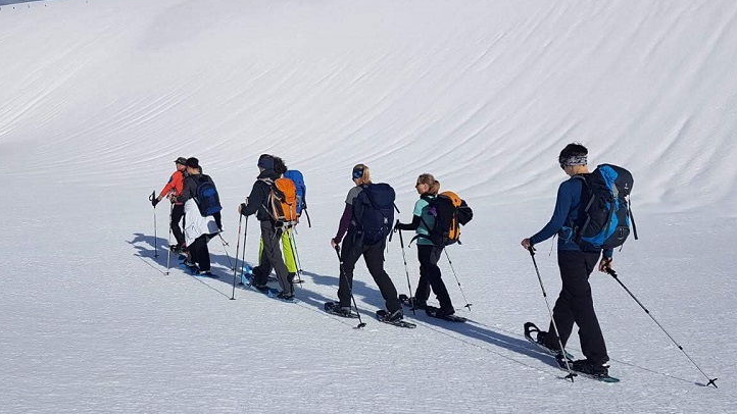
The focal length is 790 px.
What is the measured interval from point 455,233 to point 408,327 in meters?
1.03

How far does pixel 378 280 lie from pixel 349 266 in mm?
352

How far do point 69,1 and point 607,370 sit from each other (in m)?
52.2

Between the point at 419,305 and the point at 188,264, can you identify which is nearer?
the point at 419,305

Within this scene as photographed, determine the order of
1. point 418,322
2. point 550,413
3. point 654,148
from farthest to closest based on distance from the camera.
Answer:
point 654,148
point 418,322
point 550,413

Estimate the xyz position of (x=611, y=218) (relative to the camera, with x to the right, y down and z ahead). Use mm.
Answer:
(1662, 82, 5443)

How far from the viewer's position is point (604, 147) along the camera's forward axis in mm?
21643

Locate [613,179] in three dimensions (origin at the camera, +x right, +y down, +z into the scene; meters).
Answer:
(1.67, -0.18, 5.44)

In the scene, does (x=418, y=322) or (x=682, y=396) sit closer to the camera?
(x=682, y=396)

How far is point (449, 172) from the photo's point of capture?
70.3ft

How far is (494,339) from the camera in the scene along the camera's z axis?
6.89m

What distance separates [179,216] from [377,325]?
13.5ft

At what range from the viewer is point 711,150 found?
19.9 m

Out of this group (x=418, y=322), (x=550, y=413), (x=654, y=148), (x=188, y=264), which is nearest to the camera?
(x=550, y=413)

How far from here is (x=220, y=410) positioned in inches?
192

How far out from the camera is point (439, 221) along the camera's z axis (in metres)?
7.51

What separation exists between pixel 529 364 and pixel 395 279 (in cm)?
371

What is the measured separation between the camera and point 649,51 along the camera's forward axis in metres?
24.7

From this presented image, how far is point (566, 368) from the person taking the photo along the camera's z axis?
597 cm

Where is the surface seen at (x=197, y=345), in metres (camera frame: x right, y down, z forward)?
(-1.41, 1.14, 6.42)

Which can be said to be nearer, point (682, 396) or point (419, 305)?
point (682, 396)

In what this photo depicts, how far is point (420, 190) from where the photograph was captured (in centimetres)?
753

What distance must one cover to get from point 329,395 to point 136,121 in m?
27.8
